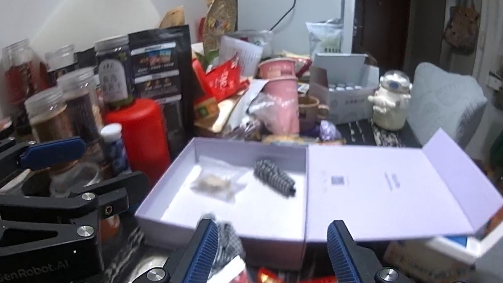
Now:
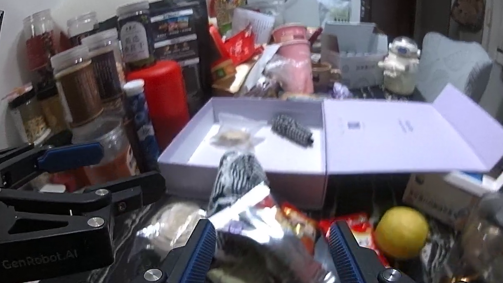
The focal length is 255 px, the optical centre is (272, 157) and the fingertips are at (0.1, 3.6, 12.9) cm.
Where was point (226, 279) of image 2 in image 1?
out of view
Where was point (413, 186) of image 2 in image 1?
[394, 247]
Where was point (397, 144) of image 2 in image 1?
[382, 203]
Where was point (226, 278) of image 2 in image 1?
out of view
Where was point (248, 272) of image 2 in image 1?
out of view
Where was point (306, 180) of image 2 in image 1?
[284, 245]
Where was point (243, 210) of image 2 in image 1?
out of view
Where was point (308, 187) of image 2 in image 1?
[286, 252]
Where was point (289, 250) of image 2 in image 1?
out of view
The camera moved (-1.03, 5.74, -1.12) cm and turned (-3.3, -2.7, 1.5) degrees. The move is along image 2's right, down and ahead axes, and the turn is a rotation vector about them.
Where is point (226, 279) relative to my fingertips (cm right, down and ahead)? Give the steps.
In image 1: out of view, so can't triangulate
Depth ~ 21.3 cm
Right of the camera ~ -4.2 cm
Down from the camera ~ 11.2 cm
Offset = (right, down, depth) - fingertips = (-4.2, 11.2, 21.3) - (0.1, 3.6, 12.9) = (-4.3, 7.6, 8.4) cm
Between the fingers? no
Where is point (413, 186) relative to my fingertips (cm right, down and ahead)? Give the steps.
In image 1: (394, 247)
Lens distortion: too large to triangulate
Depth ~ 29.9 cm
Right of the camera ~ 18.7 cm
Down from the camera ~ 3.9 cm
Offset = (right, down, depth) - fingertips = (18.7, 3.9, 29.9) - (0.1, 3.6, 12.9) = (18.6, 0.3, 17.0) cm
Between the fingers? no
